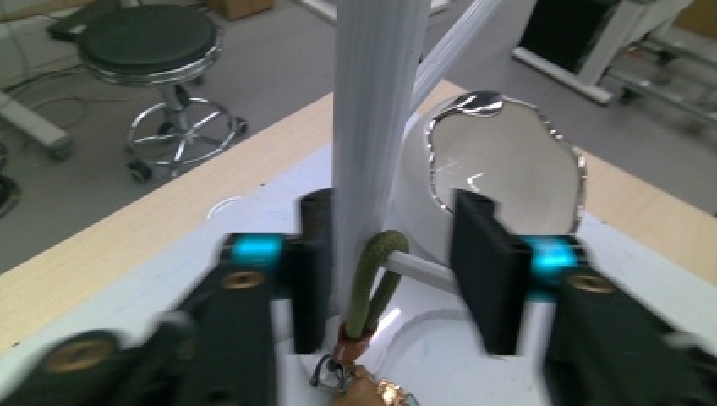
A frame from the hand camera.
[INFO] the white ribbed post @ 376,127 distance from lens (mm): 96
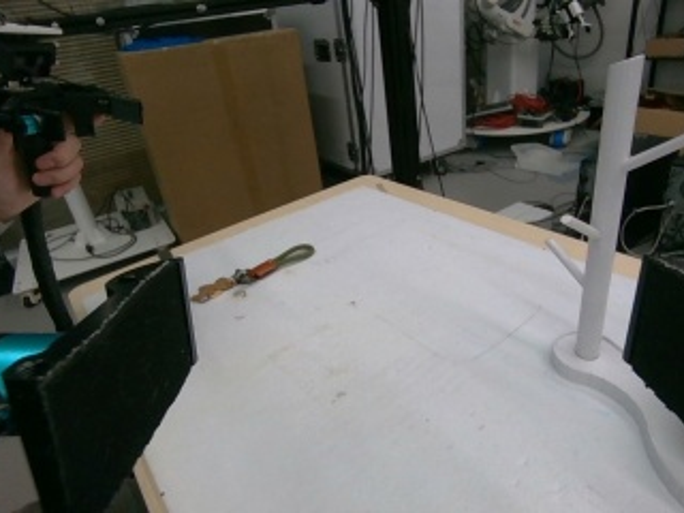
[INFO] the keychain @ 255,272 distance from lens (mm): 636
